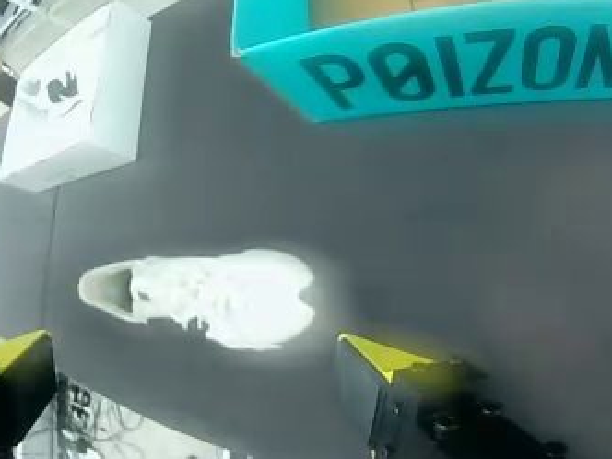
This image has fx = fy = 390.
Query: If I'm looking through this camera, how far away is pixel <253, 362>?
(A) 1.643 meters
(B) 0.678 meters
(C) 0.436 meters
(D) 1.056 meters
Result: (C) 0.436 meters
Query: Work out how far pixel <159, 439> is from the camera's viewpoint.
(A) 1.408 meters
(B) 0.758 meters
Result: (A) 1.408 meters
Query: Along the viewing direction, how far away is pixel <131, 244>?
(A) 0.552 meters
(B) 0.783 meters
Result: (A) 0.552 meters
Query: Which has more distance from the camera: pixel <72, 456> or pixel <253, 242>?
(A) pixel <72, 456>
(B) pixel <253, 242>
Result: (A) pixel <72, 456>
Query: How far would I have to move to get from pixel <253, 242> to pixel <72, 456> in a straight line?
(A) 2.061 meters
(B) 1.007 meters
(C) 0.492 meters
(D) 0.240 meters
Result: (A) 2.061 meters
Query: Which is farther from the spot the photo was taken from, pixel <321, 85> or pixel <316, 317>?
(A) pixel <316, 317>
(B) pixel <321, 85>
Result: (A) pixel <316, 317>
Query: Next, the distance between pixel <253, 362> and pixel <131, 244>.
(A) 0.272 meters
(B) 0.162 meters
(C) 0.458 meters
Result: (A) 0.272 meters
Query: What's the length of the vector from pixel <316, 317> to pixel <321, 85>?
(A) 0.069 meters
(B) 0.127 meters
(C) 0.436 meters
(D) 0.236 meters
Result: (D) 0.236 meters
